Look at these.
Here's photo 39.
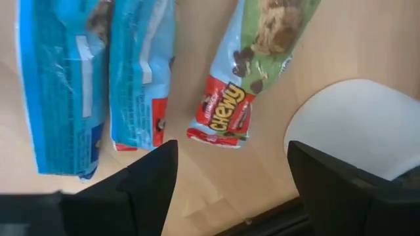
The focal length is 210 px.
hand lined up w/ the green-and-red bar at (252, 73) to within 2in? Yes
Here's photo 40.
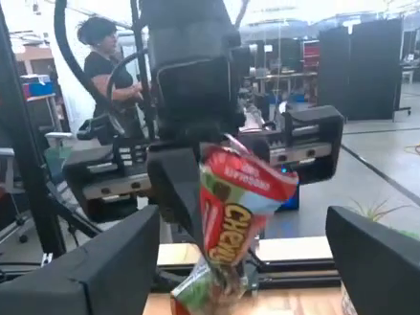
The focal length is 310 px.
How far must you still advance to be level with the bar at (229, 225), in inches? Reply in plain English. Approximately 0.9in.
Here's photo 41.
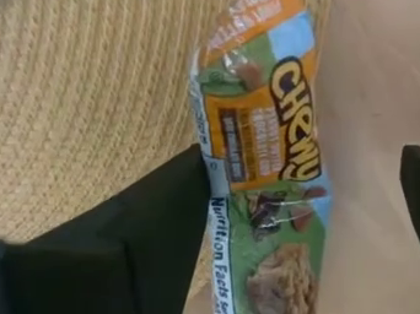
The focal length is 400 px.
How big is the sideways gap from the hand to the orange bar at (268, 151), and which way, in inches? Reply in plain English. Around 0.4in to the left.
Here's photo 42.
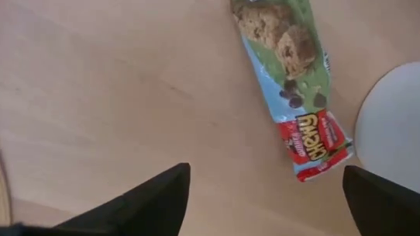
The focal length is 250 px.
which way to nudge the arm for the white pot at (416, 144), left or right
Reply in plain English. Right, I think.
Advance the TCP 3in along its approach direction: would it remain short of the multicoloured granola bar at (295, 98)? No
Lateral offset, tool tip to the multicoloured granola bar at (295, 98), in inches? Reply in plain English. 0.7in to the right or so.
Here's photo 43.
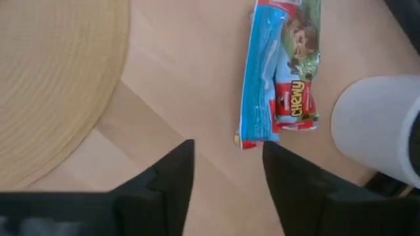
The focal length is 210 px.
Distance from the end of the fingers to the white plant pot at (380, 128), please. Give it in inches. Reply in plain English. That's about 5.8in.
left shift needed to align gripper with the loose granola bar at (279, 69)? No
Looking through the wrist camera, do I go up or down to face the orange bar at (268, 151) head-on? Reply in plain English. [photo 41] Head up to aim at the orange bar at (268, 151).
